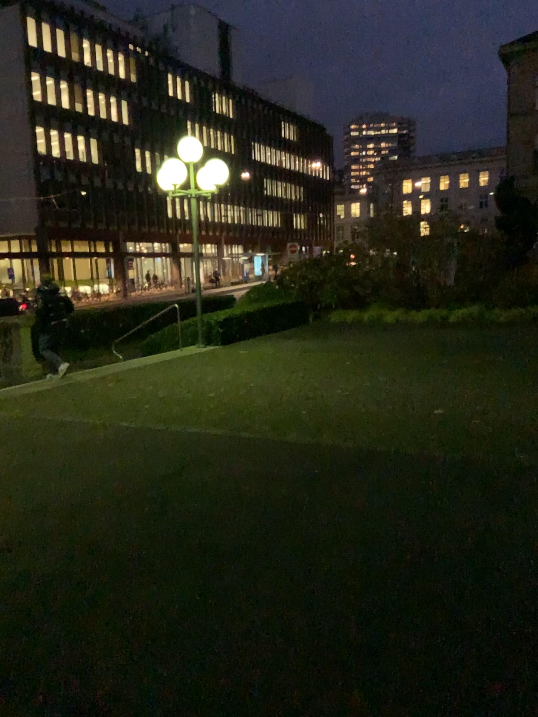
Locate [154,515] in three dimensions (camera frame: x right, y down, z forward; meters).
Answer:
(-0.74, 1.08, 3.90)

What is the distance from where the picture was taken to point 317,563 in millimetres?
3191

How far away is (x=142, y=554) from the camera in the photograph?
337cm

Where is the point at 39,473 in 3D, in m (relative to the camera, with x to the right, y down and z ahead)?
(-1.86, 1.00, 4.87)

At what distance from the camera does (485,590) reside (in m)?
2.86

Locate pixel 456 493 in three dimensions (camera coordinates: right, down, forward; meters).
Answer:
(1.27, 0.95, 4.01)

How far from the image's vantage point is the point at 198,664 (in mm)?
2426

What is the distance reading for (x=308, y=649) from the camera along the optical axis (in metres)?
2.48

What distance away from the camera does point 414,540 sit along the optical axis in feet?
11.1

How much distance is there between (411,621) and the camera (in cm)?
264

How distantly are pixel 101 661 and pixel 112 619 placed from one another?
0.31m

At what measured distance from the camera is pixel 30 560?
339cm

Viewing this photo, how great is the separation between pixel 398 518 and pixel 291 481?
0.95 meters

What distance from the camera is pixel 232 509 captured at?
394 centimetres
